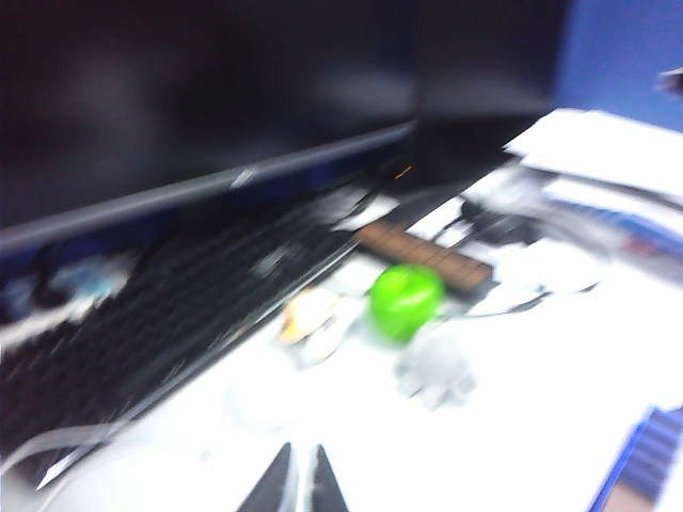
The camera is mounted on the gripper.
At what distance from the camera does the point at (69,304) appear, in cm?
50.9 cm
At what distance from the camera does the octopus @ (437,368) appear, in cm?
44.7 cm
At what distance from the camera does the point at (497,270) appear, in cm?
59.9 cm
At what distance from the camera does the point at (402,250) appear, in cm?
63.4 cm
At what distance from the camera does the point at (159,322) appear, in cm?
47.8 cm
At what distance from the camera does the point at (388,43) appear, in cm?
63.7 cm
